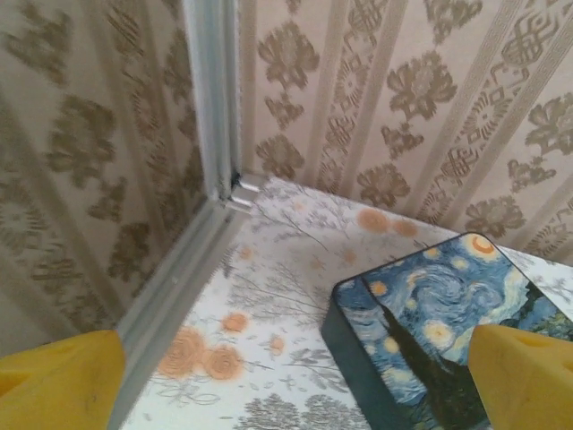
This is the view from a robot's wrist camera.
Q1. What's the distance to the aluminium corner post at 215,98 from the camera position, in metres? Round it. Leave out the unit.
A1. 0.40

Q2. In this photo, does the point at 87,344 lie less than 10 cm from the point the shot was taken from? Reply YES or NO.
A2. YES

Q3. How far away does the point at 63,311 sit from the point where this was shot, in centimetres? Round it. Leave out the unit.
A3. 29

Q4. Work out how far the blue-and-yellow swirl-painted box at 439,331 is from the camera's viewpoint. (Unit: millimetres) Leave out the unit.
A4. 265

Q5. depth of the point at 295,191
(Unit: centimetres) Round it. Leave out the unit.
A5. 47

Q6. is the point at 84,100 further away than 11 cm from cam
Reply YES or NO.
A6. YES

